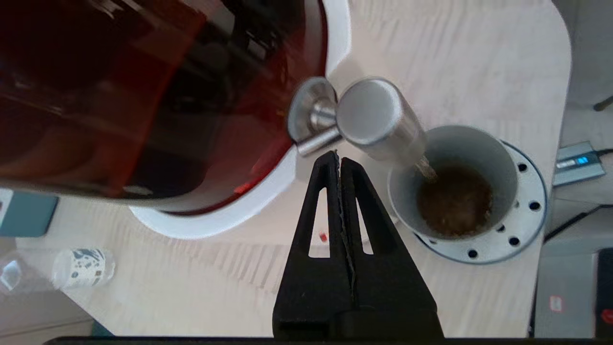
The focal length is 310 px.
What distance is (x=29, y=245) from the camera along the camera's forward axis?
30.97 inches

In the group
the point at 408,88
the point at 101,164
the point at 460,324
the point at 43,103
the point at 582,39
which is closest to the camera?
the point at 43,103

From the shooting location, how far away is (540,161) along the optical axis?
30.4cm

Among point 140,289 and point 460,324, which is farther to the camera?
point 140,289

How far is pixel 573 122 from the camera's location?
0.892 metres

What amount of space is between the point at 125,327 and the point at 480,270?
0.573m

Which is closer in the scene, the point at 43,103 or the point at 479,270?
the point at 43,103

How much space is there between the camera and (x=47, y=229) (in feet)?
2.484

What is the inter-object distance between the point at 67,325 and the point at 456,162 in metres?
1.293

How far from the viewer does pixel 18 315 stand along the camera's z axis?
913mm

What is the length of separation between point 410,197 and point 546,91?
0.692ft

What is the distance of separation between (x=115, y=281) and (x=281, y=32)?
0.624 metres

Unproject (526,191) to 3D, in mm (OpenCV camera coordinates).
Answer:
(188, 13, 266)

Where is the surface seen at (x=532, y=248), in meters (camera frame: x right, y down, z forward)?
(0.214, 0.067, 0.293)

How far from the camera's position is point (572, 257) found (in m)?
0.693

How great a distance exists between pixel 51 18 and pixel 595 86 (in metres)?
1.222

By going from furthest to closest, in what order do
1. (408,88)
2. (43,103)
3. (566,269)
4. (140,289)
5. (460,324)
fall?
1. (566,269)
2. (140,289)
3. (408,88)
4. (460,324)
5. (43,103)

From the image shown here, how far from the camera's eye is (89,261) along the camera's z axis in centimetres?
56.2

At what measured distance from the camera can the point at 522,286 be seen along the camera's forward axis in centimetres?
29.2

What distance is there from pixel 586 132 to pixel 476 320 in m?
0.888

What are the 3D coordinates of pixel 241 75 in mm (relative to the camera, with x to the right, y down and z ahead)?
(-28, -45, 137)

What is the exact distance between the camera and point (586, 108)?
0.887 m

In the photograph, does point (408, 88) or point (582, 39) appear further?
point (582, 39)
